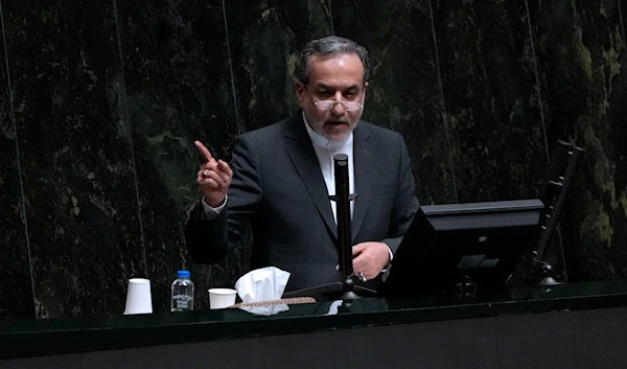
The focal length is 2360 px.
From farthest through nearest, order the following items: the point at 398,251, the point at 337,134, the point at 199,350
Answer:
the point at 337,134 > the point at 398,251 > the point at 199,350

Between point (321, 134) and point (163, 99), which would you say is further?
point (163, 99)

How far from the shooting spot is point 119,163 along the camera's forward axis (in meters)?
10.6

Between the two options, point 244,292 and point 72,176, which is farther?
point 72,176

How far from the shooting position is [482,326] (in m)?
5.59

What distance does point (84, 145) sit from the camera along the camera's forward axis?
10508mm

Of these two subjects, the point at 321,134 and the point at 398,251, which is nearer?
the point at 398,251

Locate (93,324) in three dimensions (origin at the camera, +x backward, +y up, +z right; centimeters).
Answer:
(-478, -28, -44)

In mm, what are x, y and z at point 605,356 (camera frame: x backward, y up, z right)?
(-5773, -421, 713)

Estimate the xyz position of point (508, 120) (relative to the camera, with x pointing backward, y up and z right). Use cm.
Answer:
(-1195, 32, 99)

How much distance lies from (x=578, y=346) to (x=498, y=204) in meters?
0.78

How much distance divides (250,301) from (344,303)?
93 cm

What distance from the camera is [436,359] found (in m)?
5.40

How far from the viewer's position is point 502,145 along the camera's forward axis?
1193 centimetres

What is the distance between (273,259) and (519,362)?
2716 mm

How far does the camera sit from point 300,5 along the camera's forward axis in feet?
37.6

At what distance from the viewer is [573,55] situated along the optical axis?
1164cm

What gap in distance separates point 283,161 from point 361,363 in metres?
3.16

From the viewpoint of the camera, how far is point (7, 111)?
1025 centimetres

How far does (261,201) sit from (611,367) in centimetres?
270

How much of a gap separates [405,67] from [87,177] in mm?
2034

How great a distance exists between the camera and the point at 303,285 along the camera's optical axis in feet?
26.7

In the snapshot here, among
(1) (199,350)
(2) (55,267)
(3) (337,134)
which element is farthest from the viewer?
(2) (55,267)
